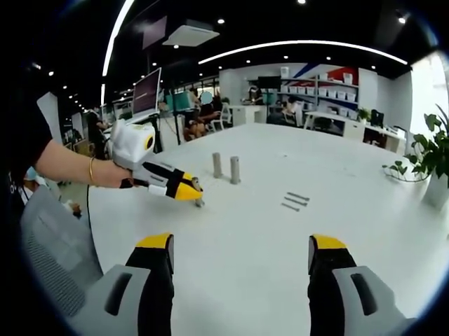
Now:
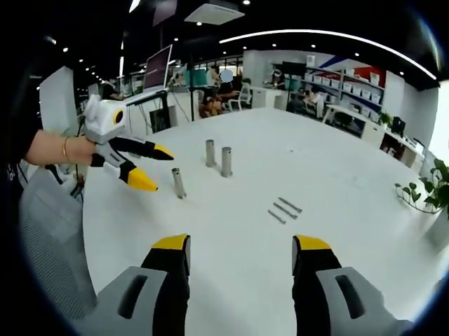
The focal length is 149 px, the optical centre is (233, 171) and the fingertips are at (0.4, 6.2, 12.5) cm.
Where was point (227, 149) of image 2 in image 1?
[235, 158]
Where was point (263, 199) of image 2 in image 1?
[274, 196]
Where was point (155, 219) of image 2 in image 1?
[175, 229]
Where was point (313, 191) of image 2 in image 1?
[314, 183]
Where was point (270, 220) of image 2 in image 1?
[284, 210]
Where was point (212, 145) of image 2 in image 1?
[218, 157]
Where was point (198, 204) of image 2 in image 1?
[216, 210]
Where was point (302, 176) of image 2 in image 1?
[300, 174]
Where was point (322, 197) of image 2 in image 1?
[322, 186]
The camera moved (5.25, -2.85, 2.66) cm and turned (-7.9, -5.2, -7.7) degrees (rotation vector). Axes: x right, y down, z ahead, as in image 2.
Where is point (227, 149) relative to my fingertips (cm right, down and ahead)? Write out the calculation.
Match in image 1: (235, 158)
Lens distortion: small
Corrected for the turn = (235, 158) rotated by (7.9, 5.2, 7.7) degrees = (252, 138)
Disparity in x = 252 - 227 = 25 px
Pixels from centre = 252 - 233 = 19 px
Depth = (focal length * move right - pixels from centre * move ahead) / disparity = (149 * 5.25 - 19 * 2.66) / 25 = (782.25 - 50.54) / 25 = 731.71 / 25 = 29.3 cm
Right of the camera = (x - centre x) * depth / focal length = (227 - 233) * 29.3 / 149 = -1.2 cm
Down from the camera = (y - centre y) * depth / focal length = (149 - 171) * 29.3 / 149 = -4.3 cm
From the fingertips = (right, down, depth) - fingertips = (-1.2, -4.3, 29.3) - (0.4, 6.2, 12.5) = (-1.6, -10.5, 16.8) cm
Between the fingers? no
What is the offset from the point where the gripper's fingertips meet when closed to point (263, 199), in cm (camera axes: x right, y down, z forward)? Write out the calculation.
Match in image 1: (274, 196)
Lens distortion: small
Corrected for the turn = (274, 196) rotated by (7.9, 5.2, 7.7) degrees = (286, 182)
Disparity in x = 286 - 263 = 23 px
Pixels from centre = 286 - 233 = 53 px
Depth = (focal length * move right - pixels from centre * move ahead) / disparity = (149 * 5.25 - 53 * 2.66) / 23 = (782.25 - 140.98) / 23 = 641.27 / 23 = 27.9 cm
Right of the camera ~ 5.7 cm
Down from the camera ~ 5.4 cm
From the fingertips = (right, down, depth) - fingertips = (5.7, 5.4, 27.9) - (0.4, 6.2, 12.5) = (5.3, -0.8, 15.4) cm
Between the fingers? no
